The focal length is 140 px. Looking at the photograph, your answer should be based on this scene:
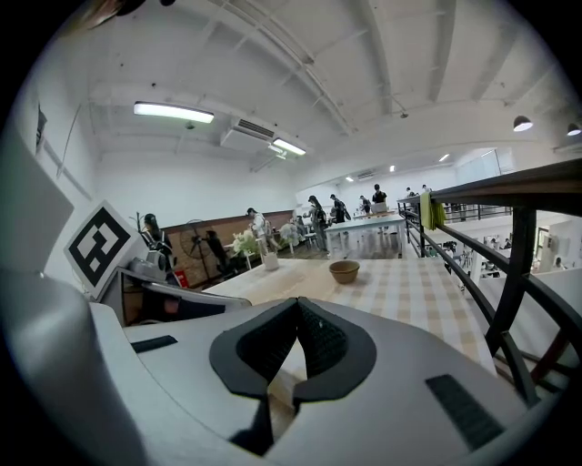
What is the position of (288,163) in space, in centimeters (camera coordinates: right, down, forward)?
(-37.5, -246.9, 470.8)

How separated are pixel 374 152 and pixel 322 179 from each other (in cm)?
178.6

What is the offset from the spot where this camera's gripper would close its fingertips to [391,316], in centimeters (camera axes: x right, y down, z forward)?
(22.6, 14.9, 15.1)

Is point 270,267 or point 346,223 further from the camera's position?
point 346,223

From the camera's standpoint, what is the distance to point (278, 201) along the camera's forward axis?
4.39 metres

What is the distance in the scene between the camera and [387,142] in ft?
9.51

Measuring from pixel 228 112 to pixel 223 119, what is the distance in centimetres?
24.3

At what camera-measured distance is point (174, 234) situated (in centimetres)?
212.3

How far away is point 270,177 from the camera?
417.6 centimetres

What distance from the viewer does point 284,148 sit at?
301.6 centimetres

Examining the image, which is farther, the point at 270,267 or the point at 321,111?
the point at 321,111

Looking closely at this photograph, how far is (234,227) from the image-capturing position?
10.333 ft

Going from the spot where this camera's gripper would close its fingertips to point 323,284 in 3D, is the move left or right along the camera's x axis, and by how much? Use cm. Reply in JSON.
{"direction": "right", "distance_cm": 9.9}

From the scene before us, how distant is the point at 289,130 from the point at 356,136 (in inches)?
75.68

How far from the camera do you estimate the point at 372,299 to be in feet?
1.11

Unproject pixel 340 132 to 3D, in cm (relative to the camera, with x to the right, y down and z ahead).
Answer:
(122.4, -290.5, 344.9)

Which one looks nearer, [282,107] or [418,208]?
[418,208]

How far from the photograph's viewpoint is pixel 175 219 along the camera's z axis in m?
2.15

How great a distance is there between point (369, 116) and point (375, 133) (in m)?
0.49

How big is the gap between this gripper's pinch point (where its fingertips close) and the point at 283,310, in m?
0.02

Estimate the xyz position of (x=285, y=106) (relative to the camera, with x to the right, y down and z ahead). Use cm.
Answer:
(-26.8, -254.8, 224.6)

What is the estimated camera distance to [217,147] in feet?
8.67

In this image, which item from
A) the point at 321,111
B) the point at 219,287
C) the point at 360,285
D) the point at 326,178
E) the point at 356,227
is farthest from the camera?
the point at 326,178

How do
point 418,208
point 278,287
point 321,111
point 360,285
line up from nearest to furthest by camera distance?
point 360,285 → point 278,287 → point 418,208 → point 321,111

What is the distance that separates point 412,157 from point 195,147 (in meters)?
5.26

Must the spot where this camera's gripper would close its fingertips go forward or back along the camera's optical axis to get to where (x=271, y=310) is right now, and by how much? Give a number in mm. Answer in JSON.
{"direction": "back", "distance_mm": 25}
